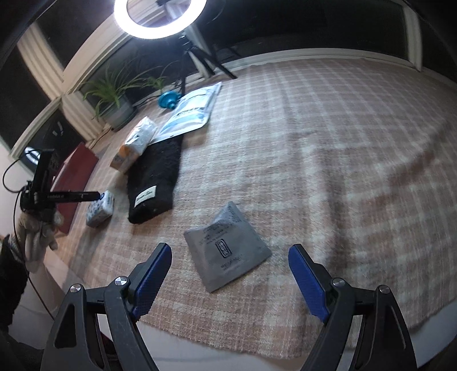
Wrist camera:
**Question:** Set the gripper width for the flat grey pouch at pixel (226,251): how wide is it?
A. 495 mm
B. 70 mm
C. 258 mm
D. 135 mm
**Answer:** B.

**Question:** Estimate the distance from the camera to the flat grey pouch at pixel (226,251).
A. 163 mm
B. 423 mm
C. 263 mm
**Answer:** A.

